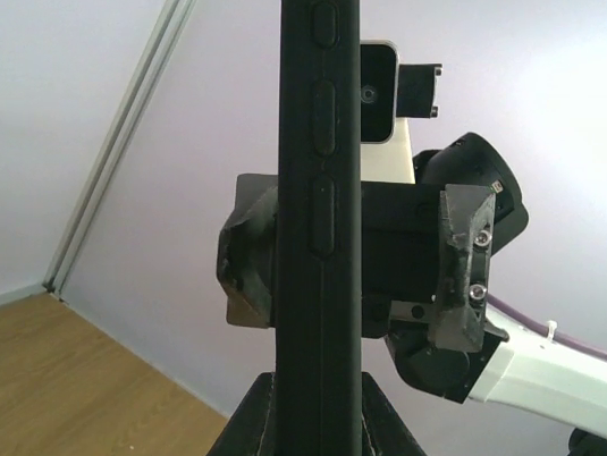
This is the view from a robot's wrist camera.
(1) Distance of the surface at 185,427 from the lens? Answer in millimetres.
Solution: 672 mm
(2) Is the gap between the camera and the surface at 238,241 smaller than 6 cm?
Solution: no
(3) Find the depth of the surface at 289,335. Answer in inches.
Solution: 2.6 in
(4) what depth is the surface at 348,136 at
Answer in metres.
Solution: 0.068 m
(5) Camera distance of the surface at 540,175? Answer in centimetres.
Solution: 63.6 cm
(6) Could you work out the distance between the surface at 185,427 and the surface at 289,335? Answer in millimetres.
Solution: 695 mm
